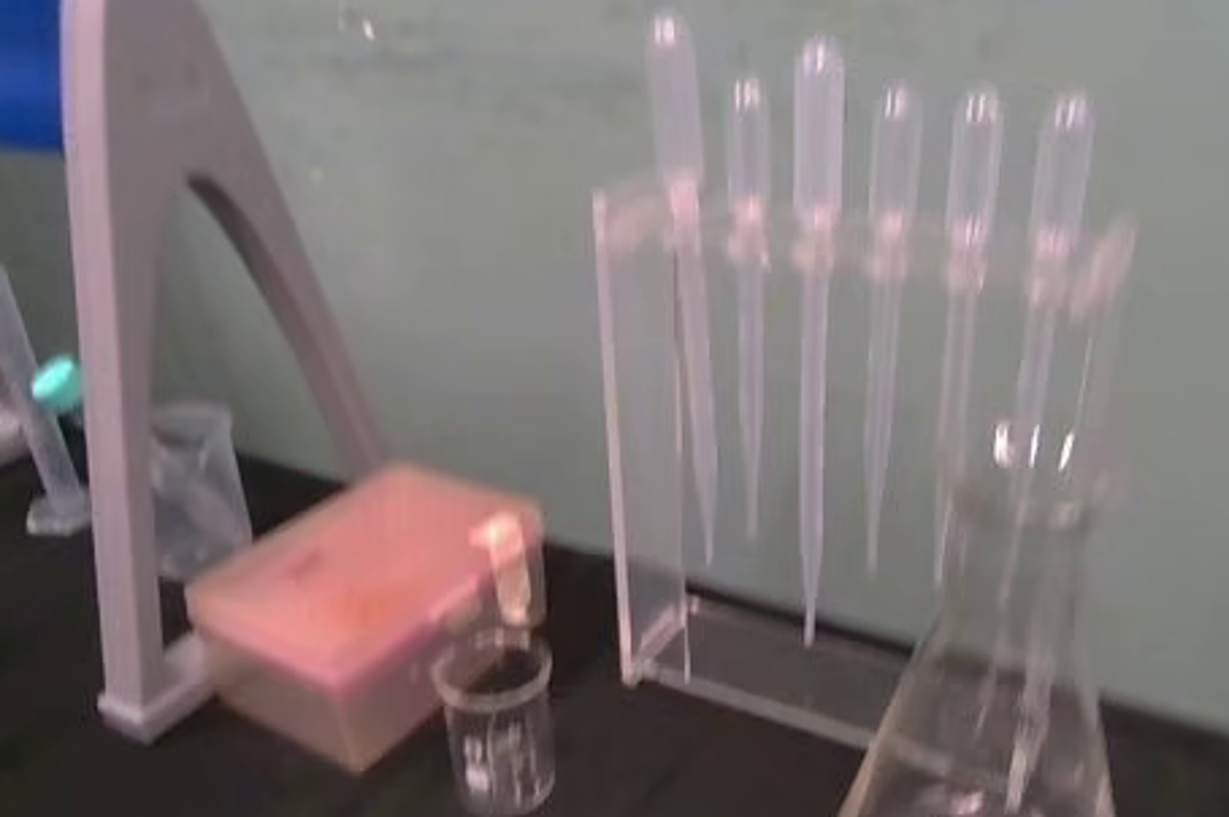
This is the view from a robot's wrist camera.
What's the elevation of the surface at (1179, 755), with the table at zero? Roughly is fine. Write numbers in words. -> zero inches
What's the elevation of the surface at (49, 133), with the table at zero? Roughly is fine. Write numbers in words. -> eight inches
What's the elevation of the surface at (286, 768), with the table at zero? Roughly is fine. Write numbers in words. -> zero inches
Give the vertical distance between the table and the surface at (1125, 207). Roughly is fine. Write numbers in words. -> four inches
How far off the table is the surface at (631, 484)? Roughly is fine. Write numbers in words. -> three inches
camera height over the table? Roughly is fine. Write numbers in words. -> eleven inches
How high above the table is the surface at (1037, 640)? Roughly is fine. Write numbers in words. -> four inches
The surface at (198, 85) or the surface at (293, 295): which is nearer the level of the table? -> the surface at (293, 295)
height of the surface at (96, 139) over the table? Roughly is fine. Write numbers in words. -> eight inches
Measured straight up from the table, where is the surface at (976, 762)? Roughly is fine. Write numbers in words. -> two inches
